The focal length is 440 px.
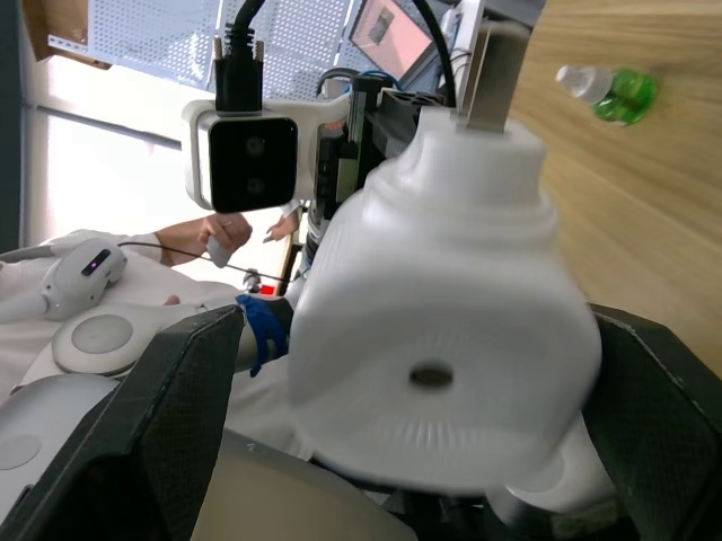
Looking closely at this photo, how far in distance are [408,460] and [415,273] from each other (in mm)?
47

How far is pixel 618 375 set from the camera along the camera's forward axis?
77 mm

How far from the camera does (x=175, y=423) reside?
6.6 centimetres

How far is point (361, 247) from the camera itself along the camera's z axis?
7.5cm

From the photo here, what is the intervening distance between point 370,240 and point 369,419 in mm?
38

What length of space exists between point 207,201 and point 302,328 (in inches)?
5.11

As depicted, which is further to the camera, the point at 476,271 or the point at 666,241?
the point at 666,241

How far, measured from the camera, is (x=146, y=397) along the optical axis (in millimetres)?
63

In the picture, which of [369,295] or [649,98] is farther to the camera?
[649,98]

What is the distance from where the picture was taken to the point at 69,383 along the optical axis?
0.26 metres

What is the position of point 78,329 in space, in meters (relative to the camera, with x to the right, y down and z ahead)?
(-0.205, 0.045, 0.316)

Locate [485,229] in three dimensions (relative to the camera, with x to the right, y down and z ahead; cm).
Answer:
(2.0, -0.6, 7.1)

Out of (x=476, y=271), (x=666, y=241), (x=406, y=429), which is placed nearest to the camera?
(x=476, y=271)

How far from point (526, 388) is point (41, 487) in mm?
76

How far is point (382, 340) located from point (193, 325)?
0.04 m

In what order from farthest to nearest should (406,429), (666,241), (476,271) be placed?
(666,241)
(406,429)
(476,271)

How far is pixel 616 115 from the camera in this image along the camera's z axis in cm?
38.5

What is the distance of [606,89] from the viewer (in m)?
0.37

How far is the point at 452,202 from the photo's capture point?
7.0 cm

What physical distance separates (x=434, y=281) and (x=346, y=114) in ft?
0.51

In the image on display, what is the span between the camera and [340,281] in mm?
73

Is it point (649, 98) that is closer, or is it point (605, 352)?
point (605, 352)

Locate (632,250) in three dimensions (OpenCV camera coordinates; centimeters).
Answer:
(22.1, -1.3, 35.7)
